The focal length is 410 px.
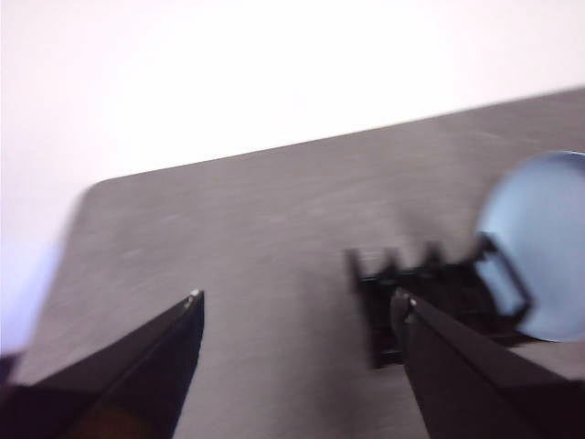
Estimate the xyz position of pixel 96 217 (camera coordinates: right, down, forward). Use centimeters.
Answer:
(-37.2, -0.5, 76.3)

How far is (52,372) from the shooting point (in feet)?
1.786

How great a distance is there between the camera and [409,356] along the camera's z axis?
0.118 metres

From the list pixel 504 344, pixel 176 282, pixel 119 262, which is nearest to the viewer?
pixel 504 344

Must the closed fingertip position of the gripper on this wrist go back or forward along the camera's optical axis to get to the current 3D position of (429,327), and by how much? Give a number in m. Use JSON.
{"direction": "back", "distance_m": 0.029}

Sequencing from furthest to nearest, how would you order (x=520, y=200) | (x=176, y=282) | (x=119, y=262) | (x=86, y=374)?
(x=119, y=262), (x=176, y=282), (x=520, y=200), (x=86, y=374)

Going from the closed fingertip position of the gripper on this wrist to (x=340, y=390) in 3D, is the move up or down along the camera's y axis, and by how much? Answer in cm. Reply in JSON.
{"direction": "down", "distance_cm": 16.7}

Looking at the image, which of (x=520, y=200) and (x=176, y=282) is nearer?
(x=520, y=200)

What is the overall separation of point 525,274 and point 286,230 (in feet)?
1.111

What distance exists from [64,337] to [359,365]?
1.340 feet

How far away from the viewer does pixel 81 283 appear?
651 millimetres

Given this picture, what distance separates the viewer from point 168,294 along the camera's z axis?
60.8 cm

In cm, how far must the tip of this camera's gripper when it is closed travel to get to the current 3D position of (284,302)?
44.6

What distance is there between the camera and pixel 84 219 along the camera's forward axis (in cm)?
76.4

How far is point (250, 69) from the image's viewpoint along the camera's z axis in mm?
718

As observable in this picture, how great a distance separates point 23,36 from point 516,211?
2.442 ft

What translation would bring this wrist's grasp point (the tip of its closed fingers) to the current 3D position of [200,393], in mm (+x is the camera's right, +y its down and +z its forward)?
(-117, 179, 362)

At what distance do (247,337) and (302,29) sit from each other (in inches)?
19.26

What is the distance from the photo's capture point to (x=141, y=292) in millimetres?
619

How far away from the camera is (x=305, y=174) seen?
762mm

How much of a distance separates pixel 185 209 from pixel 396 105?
1.459ft

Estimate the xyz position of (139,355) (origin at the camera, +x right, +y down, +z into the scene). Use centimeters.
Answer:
(-3.4, 2.9, 9.0)

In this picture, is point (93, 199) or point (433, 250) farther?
point (93, 199)

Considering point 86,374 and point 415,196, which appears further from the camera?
point 415,196

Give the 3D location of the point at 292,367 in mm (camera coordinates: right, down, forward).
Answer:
(-9, 177, 501)

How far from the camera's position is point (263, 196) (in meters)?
0.735

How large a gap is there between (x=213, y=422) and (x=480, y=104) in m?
0.737
